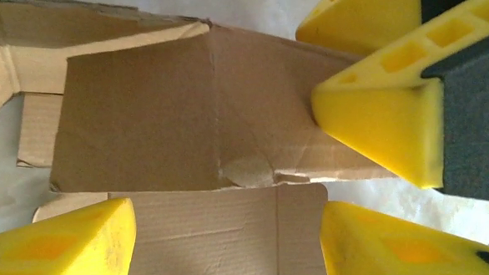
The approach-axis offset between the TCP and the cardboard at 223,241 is 11.0 cm.
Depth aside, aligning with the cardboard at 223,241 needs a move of 0.4 cm to the left and 14.2 cm down.
